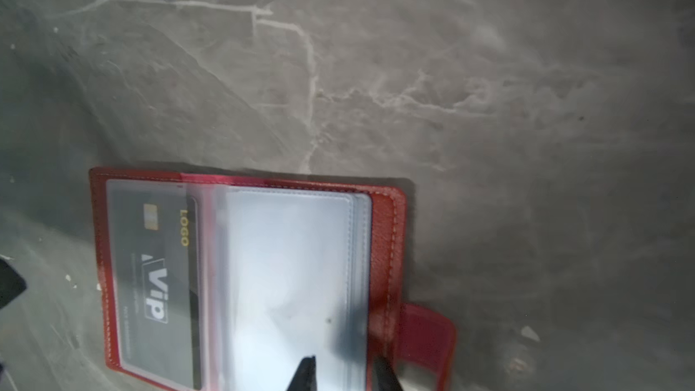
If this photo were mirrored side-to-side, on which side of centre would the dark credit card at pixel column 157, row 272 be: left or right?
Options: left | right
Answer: right
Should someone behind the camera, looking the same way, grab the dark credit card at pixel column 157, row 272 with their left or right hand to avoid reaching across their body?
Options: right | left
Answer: left
